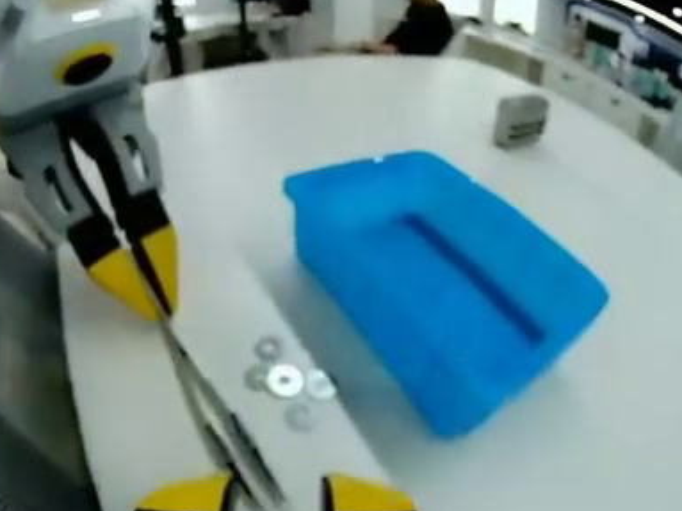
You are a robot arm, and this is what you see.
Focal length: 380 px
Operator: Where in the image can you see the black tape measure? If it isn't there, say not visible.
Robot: not visible
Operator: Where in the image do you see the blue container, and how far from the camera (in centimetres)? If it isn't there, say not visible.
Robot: (447,283), 24 cm
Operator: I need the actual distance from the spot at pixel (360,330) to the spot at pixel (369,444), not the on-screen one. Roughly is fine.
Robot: 6 cm
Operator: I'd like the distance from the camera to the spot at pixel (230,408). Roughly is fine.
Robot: 16 cm
